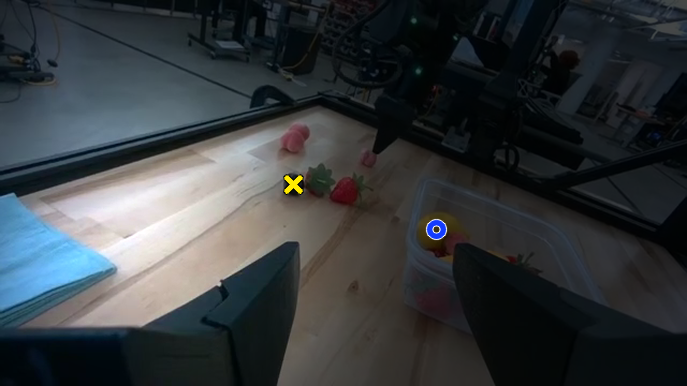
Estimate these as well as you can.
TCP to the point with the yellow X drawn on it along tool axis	31.6 cm
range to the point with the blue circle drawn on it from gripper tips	29.2 cm
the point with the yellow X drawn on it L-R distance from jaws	Left: 7.7 cm
